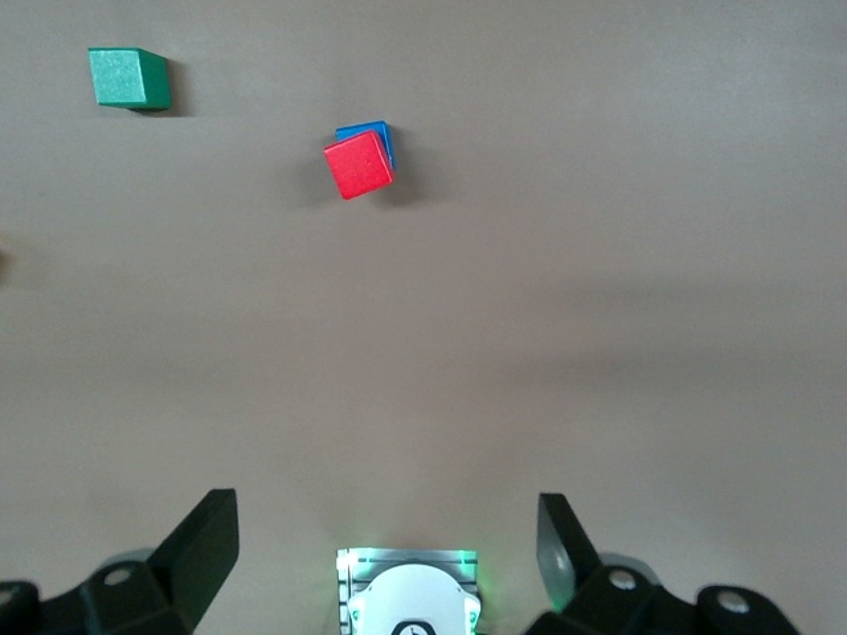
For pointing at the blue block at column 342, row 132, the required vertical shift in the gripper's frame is up.
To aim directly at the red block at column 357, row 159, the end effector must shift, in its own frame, up.
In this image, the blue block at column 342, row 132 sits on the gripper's left.
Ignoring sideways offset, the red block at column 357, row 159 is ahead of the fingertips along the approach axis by 32 centimeters.
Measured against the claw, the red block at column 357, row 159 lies left.
